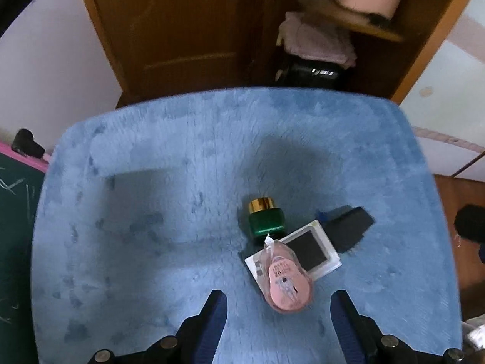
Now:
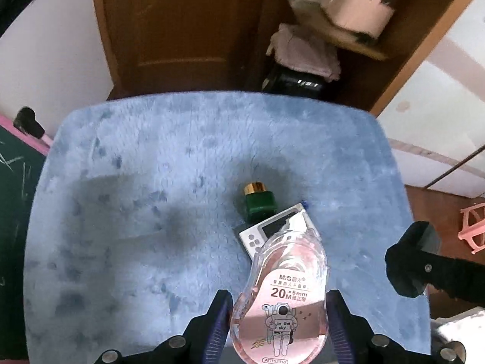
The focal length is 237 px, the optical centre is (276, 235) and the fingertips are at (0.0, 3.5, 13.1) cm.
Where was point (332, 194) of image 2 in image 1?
[354, 202]
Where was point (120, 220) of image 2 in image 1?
[117, 247]
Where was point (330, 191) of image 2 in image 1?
[352, 199]
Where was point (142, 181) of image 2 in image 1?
[137, 202]
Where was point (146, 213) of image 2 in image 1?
[143, 238]
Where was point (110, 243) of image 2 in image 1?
[109, 272]
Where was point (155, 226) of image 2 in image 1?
[154, 253]
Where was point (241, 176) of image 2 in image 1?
[245, 189]
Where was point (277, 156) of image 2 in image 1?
[288, 161]
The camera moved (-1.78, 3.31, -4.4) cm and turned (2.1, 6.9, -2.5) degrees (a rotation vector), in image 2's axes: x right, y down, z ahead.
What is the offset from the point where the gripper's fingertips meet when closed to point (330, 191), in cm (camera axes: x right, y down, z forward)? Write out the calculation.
Same point in image 1: (352, 199)
Lens distortion: small
Without the rotation = (352, 199) rotated by (-2.1, -6.9, 2.5) degrees = (323, 211)
Parallax in y = 211 - 191 = 20 px
Pixels from centre = 211 - 235 = -24 px
Depth = (focal length * move down - pixels from centre * move ahead) / parallax = (237 * 3.31 - (-24) * (-4.4)) / 20 = (784.47 - 105.6) / 20 = 678.87 / 20 = 33.9 cm
Right of the camera ≈ 7.9 cm
Down from the camera ≈ -6.5 cm
From the fingertips = (right, down, depth) - fingertips = (7.9, -6.5, 33.9) - (0.0, 3.5, 13.1) = (7.9, -10.0, 20.8) cm
Would closing now pinch that exact spot? no
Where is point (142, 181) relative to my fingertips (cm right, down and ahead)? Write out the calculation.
Same point in image 1: (137, 202)
Lens distortion: large, but it has little effect on this depth
Without the rotation = (137, 202) rotated by (-2.1, -6.9, 2.5) degrees = (98, 201)
Parallax in x = 98 - 142 = -44 px
Pixels from centre = 98 - 276 = -178 px
Depth = (focal length * move right - pixels from centre * move ahead) / parallax = (237 * (-1.78) - (-178) * (-4.4)) / (-44) = (-421.86 - 783.2) / (-44) = -1205.06 / (-44) = 27.4 cm
Right of the camera ≈ -18.0 cm
Down from the camera ≈ -7.2 cm
From the fingertips = (right, down, depth) - fingertips = (-18.0, -7.2, 27.4) - (0.0, 3.5, 13.1) = (-18.0, -10.7, 14.3) cm
Would closing now pinch that exact spot? no
